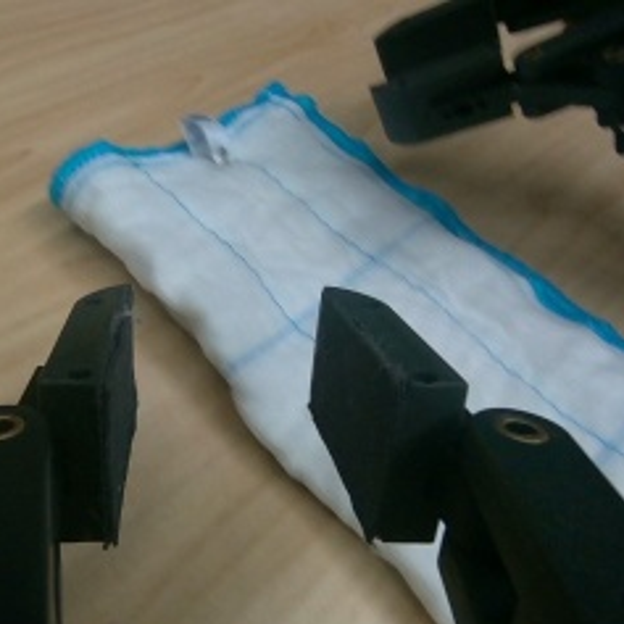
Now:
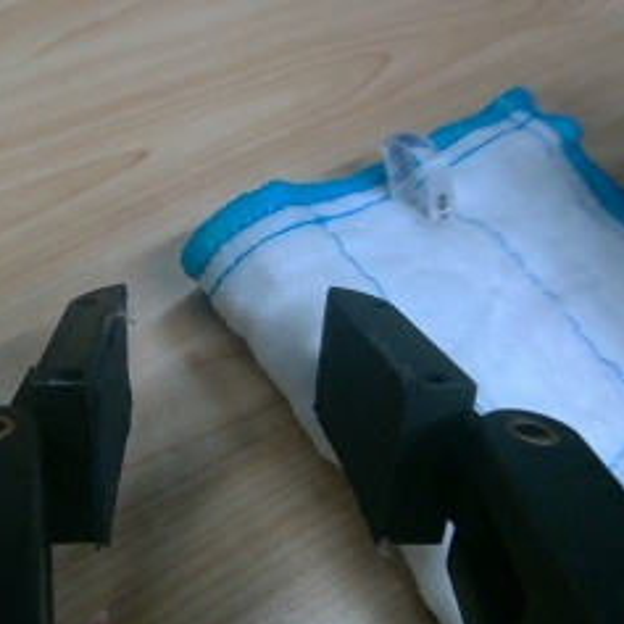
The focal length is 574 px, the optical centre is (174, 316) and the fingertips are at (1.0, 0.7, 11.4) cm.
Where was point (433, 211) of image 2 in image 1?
[216, 158]
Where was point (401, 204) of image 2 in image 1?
[200, 159]
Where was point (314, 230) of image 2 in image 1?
[133, 170]
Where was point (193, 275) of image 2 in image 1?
[59, 208]
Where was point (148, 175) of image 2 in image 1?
[32, 163]
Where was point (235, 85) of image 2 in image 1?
[90, 105]
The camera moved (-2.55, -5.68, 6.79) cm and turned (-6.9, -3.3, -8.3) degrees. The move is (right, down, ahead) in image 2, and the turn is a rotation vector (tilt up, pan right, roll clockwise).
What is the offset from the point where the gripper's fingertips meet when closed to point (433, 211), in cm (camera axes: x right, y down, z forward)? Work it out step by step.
Same point in image 1: (216, 158)
Lens distortion: small
With the camera's turn undone = (216, 158) rotated by (6.9, 3.3, 8.3) degrees = (280, 90)
Disparity in x = 280 - 433 = -153 px
Pixels from centre = 280 - 174 = 106 px
Depth = (focal length × move right - pixels from centre × move ahead) / disparity = (574 × (-2.55) - 106 × 6.79) / (-153) = (-1463.7 - 719.74) / (-153) = -2183.44 / (-153) = 14.3 cm
Right of the camera = (x - centre x) × depth / focal length = (433 - 174) × 14.3 / 574 = 6.5 cm
Down from the camera = (y - centre y) × depth / focal length = (211 - 316) × 14.3 / 574 = -2.6 cm
Offset = (right, down, depth) - fingertips = (6.5, -2.6, 14.3) - (1.0, 0.7, 11.4) = (5.5, -3.3, 2.9) cm
If I closed now, would that point be between the fingertips? no
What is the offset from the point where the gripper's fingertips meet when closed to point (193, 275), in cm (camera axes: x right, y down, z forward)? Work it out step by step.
Same point in image 1: (59, 208)
Lens distortion: small
With the camera's turn undone = (59, 208) rotated by (6.9, 3.3, 8.3) degrees = (112, 122)
Disparity in y = 122 - 275 = -153 px
Pixels from centre = 122 - 316 = -194 px
Depth = (focal length × move down - pixels from centre × move ahead) / disparity = (574 × (-5.68) - (-194) × 6.79) / (-153) = (-3260.32 - (-1317.26)) / (-153) = -1943.06 / (-153) = 12.7 cm
Right of the camera = (x - centre x) × depth / focal length = (193 - 174) × 12.7 / 574 = 0.4 cm
Down from the camera = (y - centre y) × depth / focal length = (275 - 316) × 12.7 / 574 = -0.9 cm
Offset = (right, down, depth) - fingertips = (0.4, -0.9, 12.7) - (1.0, 0.7, 11.4) = (-0.6, -1.6, 1.3) cm
If I closed now, would that point be between the fingertips? no
